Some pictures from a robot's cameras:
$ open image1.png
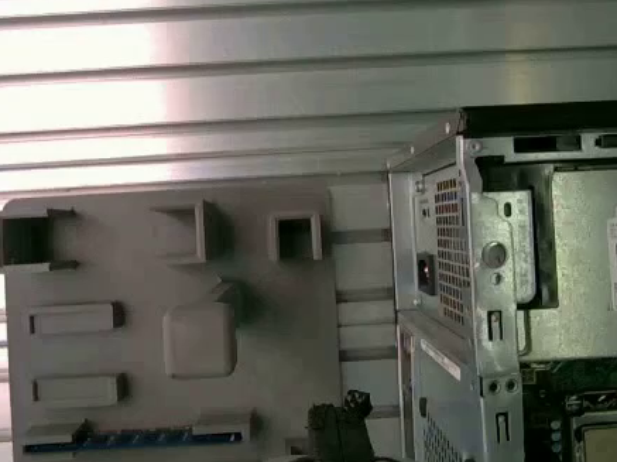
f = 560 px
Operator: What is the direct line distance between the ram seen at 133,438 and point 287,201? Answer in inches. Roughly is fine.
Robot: 7in
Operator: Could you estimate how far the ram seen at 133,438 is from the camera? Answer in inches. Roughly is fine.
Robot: 14in
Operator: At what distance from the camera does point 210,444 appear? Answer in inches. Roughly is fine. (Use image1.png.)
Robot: 14in
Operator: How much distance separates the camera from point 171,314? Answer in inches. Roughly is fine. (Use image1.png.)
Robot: 9in
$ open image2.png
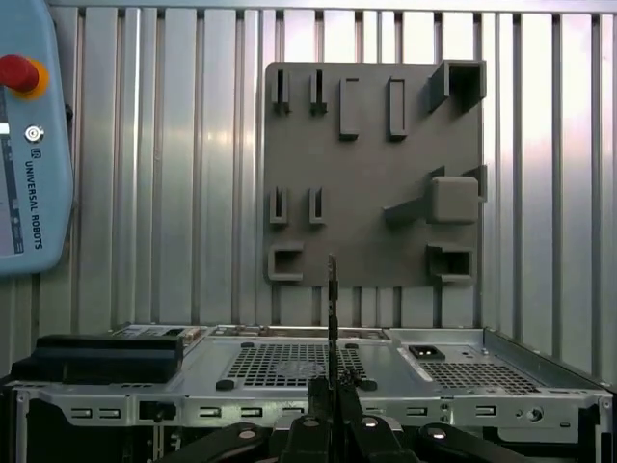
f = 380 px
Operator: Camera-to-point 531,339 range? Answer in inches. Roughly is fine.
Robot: 15in
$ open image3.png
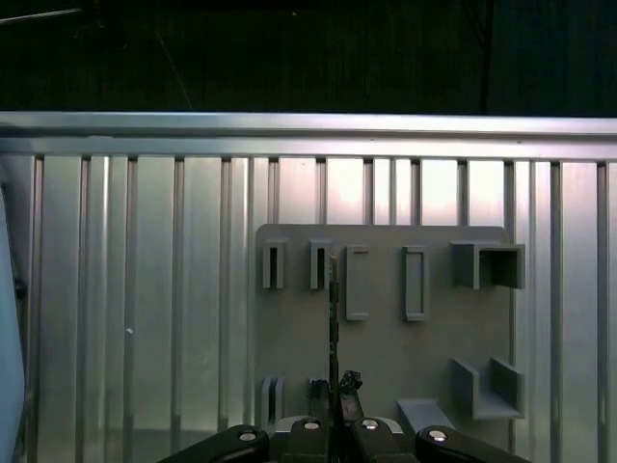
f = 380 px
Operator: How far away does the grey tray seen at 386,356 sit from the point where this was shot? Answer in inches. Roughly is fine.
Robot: 12in
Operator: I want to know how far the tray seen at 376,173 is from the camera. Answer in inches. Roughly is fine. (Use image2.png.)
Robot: 14in
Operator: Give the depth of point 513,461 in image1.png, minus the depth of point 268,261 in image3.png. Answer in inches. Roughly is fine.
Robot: -3in
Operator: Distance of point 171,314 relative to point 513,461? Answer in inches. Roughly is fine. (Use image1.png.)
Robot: 6in
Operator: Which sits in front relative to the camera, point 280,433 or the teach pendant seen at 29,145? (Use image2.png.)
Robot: point 280,433
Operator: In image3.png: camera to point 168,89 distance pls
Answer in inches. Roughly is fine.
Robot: 44in
